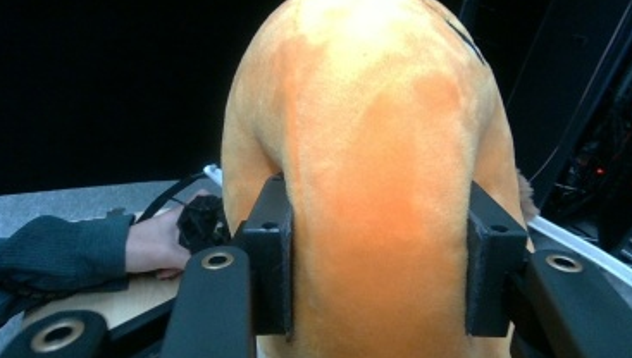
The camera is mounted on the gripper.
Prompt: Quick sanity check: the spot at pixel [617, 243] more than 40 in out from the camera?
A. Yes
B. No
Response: A

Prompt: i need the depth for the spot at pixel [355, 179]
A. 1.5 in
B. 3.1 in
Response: B

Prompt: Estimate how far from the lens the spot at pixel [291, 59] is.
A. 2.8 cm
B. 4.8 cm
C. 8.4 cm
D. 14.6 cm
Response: C

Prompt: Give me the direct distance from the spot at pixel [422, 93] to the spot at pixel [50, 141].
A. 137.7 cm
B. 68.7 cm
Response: A

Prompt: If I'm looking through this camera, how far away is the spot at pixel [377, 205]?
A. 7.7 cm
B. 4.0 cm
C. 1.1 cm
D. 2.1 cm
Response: A

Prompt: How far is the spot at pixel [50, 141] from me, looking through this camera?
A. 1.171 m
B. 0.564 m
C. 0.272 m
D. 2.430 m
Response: A

